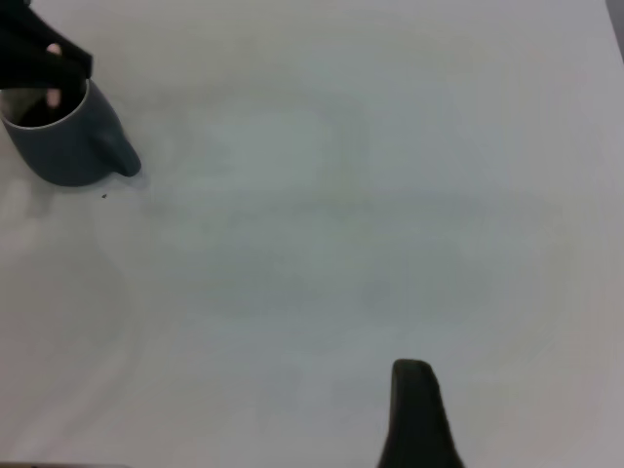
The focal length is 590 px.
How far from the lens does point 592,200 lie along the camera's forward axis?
499 mm

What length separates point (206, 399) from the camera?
1.401 ft

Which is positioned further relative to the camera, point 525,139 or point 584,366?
point 525,139

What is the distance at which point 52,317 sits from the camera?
0.46 meters

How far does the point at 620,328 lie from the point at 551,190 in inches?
4.93

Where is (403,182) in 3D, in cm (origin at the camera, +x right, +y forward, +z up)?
(8.3, 51.2, 4.9)

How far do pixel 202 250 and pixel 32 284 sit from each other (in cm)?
13.5

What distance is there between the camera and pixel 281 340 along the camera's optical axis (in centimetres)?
44.7

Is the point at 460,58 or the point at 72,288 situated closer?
the point at 72,288

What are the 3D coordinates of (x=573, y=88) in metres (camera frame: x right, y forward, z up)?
(0.249, 0.558, 0.141)

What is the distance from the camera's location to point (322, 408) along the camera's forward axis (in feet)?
1.38

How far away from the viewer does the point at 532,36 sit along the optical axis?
1.940 feet

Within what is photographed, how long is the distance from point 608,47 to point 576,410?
36.5 centimetres

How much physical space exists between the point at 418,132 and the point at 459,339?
0.646 feet

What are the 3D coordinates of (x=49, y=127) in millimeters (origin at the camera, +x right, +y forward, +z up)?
(-192, 447, 84)

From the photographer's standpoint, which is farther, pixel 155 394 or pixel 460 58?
pixel 460 58

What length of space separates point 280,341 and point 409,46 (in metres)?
0.33

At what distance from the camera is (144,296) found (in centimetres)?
46.7

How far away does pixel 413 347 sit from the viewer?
44.1cm

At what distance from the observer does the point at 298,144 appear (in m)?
0.54

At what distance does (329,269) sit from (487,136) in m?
0.20
